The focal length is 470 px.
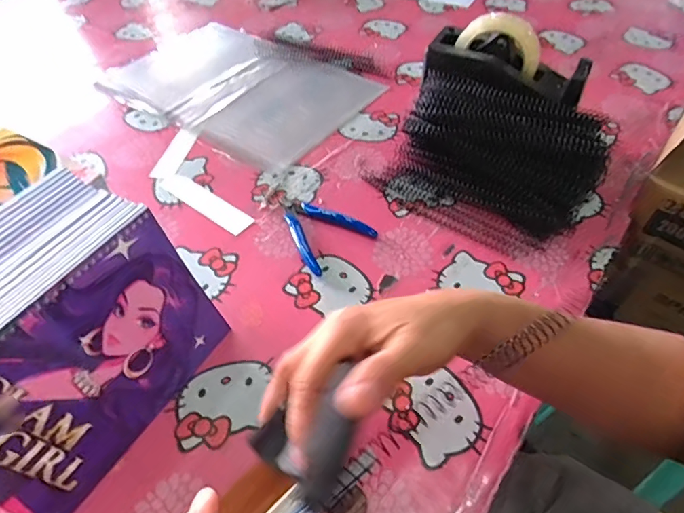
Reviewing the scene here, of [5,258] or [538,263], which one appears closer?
[5,258]

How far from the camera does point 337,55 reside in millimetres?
770

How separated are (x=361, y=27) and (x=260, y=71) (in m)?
0.228

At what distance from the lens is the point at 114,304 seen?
1.138 ft

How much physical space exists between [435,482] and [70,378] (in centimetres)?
27.8

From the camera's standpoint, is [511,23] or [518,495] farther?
[511,23]

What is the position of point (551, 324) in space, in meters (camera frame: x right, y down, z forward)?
(0.122, 0.039, 0.270)

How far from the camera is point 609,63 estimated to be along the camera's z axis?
2.412 ft

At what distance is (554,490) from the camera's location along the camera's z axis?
1.422ft

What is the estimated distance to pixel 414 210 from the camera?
0.536 m

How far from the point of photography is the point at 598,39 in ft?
2.553

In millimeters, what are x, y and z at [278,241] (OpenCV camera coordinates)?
(-70, -17, 513)

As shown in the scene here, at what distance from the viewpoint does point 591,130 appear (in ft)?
1.689

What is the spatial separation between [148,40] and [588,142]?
74.2 cm

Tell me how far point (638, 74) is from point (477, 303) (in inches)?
25.72

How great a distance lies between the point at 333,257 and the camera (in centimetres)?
49.3

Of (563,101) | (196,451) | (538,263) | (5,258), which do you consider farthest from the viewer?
(563,101)

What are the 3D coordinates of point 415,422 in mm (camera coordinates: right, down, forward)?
(61, 137, 383)

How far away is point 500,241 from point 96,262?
1.260 feet

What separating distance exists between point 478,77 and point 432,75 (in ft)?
0.180

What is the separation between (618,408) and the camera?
1.017 ft

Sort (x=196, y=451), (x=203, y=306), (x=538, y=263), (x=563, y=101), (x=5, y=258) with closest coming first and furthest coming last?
1. (x=5, y=258)
2. (x=196, y=451)
3. (x=203, y=306)
4. (x=538, y=263)
5. (x=563, y=101)

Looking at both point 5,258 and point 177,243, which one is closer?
point 5,258
